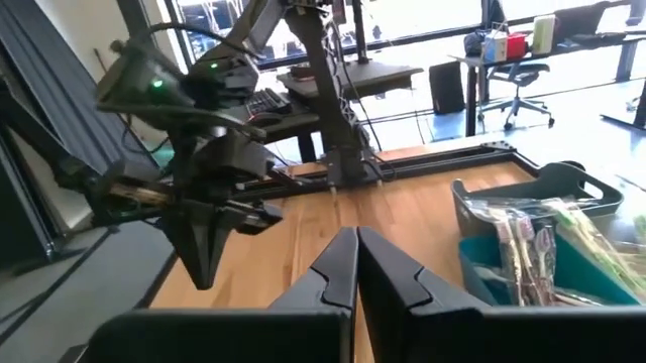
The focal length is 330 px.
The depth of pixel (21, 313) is one hundred eighty-five centimetres.
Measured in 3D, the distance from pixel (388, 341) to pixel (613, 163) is two hundred ninety-eight centimetres.
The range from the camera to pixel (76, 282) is two hundred four centimetres.
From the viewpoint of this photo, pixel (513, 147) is seventy-seven centimetres away.
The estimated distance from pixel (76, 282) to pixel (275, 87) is one hundred eighty centimetres.
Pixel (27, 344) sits one hundred sixty-three centimetres from the camera.
